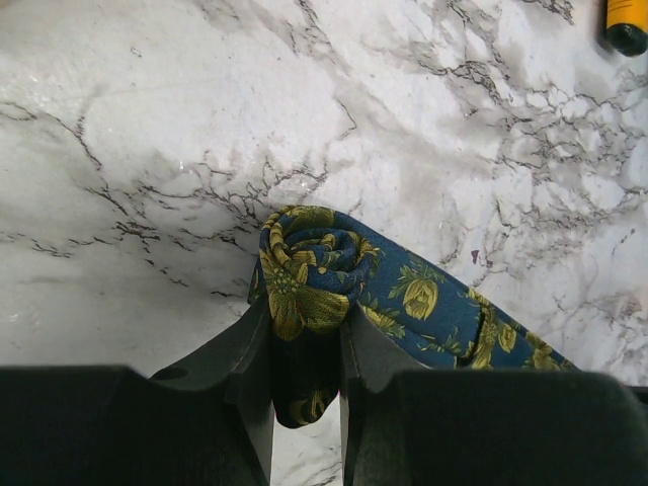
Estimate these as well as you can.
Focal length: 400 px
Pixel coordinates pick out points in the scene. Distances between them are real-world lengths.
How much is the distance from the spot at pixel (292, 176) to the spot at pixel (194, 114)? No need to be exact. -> 2 inches
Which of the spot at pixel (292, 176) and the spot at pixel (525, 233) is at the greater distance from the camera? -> The spot at pixel (525, 233)
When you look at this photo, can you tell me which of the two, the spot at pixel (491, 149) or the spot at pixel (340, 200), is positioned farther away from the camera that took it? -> The spot at pixel (491, 149)
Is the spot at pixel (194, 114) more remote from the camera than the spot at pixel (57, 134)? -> Yes
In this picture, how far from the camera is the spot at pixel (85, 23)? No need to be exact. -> 5 inches
